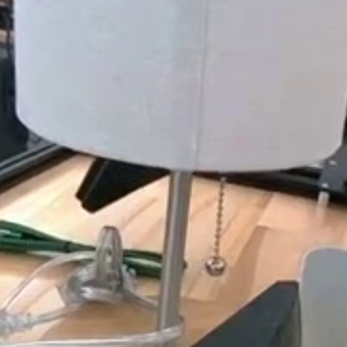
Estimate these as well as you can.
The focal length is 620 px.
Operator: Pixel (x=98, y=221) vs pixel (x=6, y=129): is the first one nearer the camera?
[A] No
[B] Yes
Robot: B
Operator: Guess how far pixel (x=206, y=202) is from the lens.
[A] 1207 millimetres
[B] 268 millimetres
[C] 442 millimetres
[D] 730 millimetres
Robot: D
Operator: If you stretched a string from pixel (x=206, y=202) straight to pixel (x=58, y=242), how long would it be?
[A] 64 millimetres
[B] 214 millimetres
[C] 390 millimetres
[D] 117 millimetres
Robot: B
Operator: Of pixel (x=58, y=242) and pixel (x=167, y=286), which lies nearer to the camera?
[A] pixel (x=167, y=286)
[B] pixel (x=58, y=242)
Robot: A
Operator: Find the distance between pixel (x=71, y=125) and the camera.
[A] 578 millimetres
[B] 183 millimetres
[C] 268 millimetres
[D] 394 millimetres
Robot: C
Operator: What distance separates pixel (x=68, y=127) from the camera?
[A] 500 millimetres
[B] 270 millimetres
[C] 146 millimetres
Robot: B
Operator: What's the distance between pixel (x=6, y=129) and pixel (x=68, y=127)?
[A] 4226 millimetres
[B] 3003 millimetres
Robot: B
